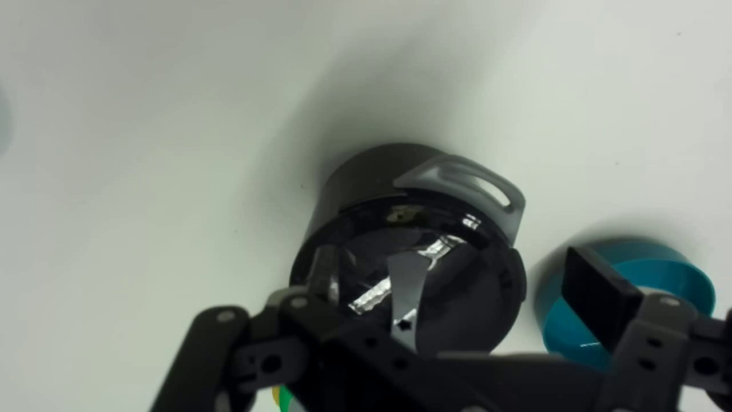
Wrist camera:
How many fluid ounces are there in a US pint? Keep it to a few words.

16 US fluid ounces

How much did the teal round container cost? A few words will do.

Can't tell from the photo

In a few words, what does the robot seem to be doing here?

Possibly reaching for kitchen items

Find the depth of the point at (372, 96). Use mm. Just the number.

242

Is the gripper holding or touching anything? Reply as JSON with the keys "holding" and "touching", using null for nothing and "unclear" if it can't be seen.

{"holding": null, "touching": "unclear"}

